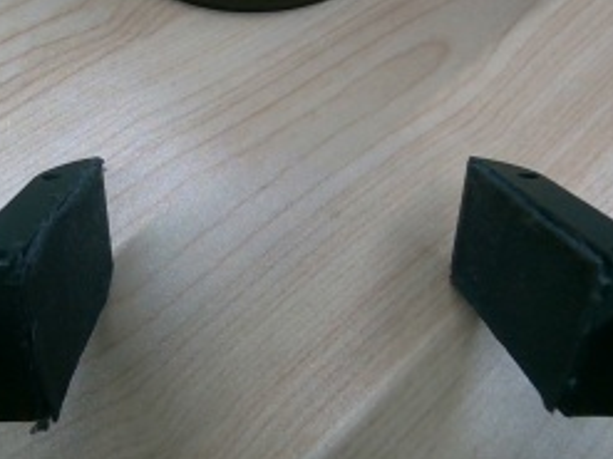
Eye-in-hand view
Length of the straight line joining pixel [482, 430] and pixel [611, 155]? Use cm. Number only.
6.9
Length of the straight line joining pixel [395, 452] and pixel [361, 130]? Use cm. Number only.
6.5
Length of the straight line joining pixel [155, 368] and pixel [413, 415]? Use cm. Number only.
4.6
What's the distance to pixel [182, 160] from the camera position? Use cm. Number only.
11.2
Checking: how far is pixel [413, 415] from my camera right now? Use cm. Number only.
9.8
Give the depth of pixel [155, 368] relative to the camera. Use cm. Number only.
9.5
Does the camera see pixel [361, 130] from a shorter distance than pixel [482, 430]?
No
